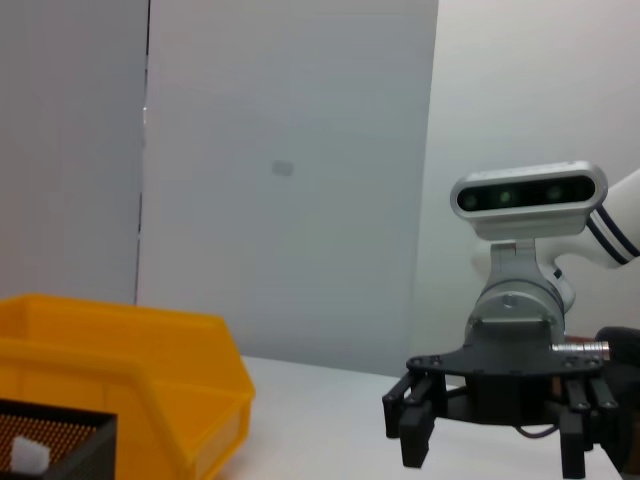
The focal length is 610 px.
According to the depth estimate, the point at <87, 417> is three hundred seventeen millimetres from the camera.
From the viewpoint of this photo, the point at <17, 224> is six hundred twenty-eight millimetres away.
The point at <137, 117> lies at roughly eight hundred forty-three millimetres from the camera.
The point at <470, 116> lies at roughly two thousand seventeen millimetres from the camera.
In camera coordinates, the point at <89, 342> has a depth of five hundred twenty-three millimetres.
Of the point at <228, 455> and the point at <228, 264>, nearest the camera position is the point at <228, 455>.
